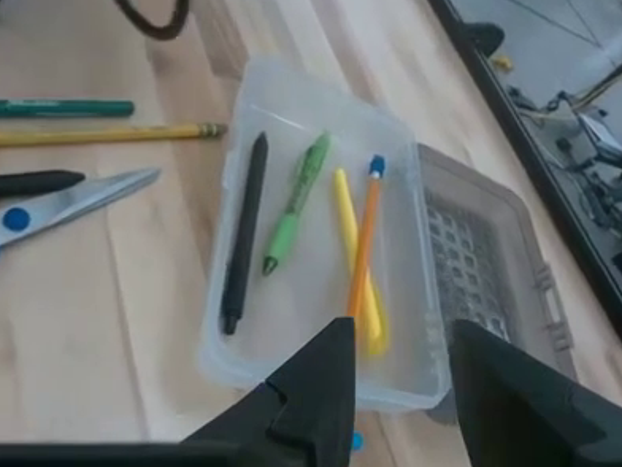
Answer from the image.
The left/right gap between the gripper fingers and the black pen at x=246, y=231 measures 7.1cm to the left.
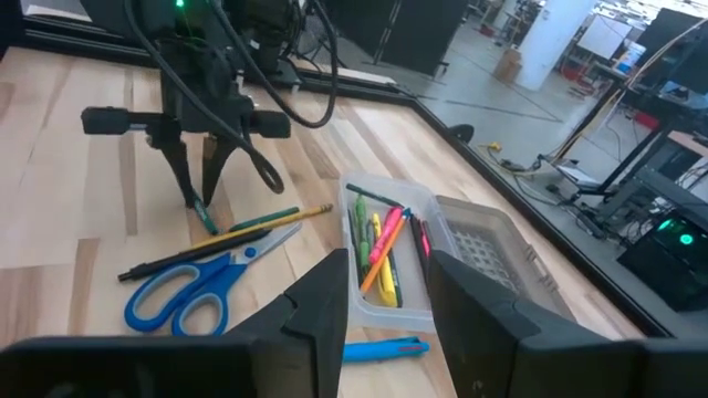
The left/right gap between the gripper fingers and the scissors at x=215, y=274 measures 13.4cm to the left.
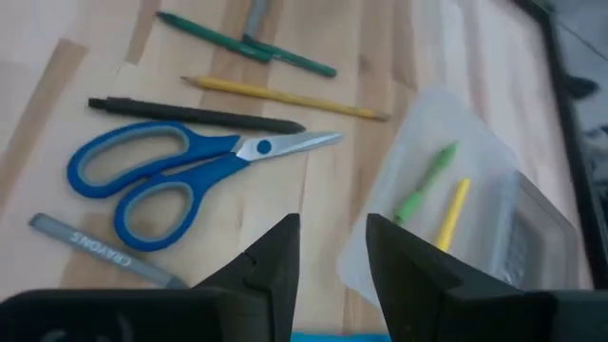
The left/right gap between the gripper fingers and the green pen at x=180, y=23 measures 10.2cm to the left.
